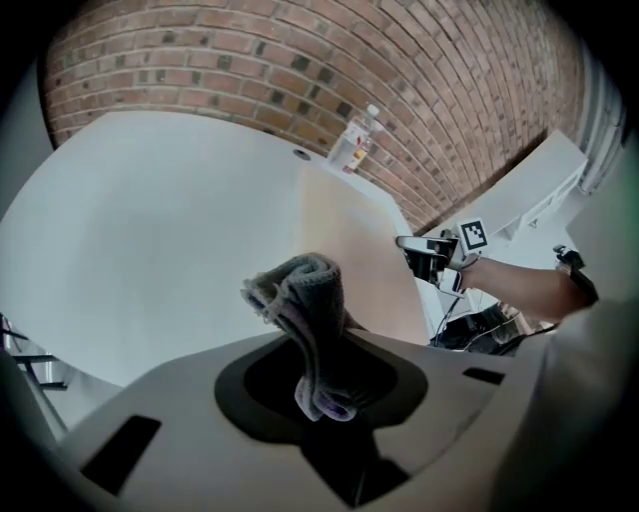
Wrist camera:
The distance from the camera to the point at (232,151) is 27.8 centimetres.
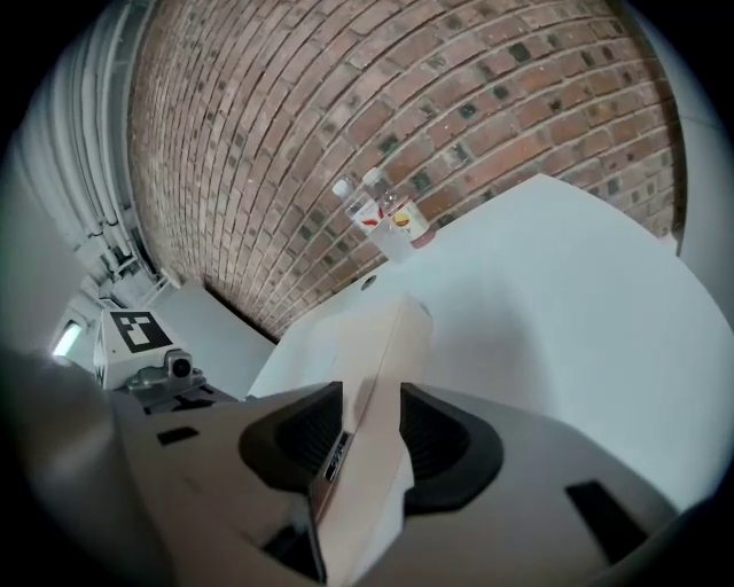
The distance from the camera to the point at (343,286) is 64.7 centimetres.
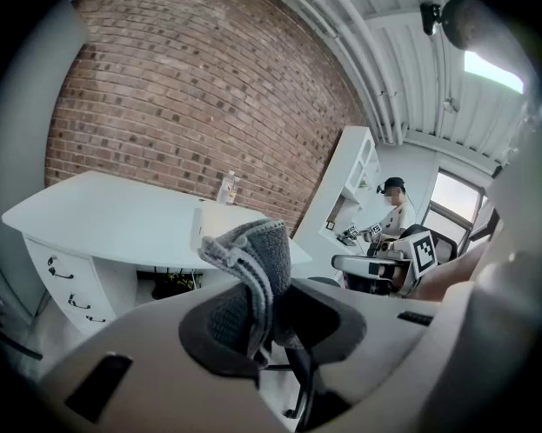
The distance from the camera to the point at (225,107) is 63.9 centimetres.
